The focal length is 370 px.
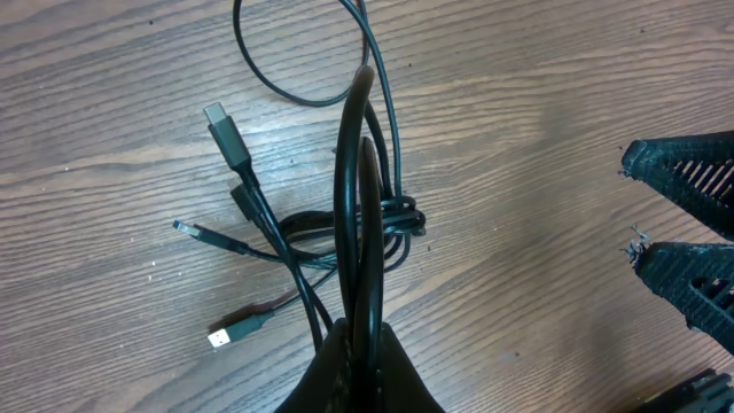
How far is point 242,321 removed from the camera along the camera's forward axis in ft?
0.92

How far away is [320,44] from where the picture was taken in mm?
309

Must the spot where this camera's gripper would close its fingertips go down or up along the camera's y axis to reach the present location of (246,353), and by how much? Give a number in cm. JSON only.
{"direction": "down", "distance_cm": 8.0}

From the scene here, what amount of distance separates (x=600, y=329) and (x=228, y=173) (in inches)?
15.17

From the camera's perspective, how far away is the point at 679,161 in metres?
0.20

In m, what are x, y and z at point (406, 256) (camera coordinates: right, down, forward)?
(0.033, 0.043, 0.323)

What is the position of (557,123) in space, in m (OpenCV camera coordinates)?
(0.188, -0.083, 0.369)

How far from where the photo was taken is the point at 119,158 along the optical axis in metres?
0.27

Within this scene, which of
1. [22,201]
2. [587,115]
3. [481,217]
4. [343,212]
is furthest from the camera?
[587,115]

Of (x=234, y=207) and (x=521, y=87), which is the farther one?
(x=521, y=87)

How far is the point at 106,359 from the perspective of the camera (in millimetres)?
263

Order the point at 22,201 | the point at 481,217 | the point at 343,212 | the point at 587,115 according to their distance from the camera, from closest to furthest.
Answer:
the point at 343,212 → the point at 22,201 → the point at 481,217 → the point at 587,115

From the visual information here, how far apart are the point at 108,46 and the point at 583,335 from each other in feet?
1.59

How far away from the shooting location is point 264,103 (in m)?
0.30

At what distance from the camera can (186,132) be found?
280 mm

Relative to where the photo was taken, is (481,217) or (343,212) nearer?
(343,212)

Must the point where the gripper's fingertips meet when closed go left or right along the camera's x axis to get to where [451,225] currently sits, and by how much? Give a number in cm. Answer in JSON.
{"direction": "right", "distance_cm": 7.6}

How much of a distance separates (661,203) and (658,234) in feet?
0.11

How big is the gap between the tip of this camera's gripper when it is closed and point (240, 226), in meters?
0.22

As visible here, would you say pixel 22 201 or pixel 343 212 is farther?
pixel 22 201

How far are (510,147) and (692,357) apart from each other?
318 millimetres

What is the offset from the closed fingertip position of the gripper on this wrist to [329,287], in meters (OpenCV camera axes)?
(-0.031, 0.032, 0.210)

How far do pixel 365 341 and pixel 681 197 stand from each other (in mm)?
223

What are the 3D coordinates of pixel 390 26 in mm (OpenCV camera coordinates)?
(19, -157, 325)

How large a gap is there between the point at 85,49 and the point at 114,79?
2.7cm

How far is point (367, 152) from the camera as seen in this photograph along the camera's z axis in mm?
91

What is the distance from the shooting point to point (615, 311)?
1.251ft
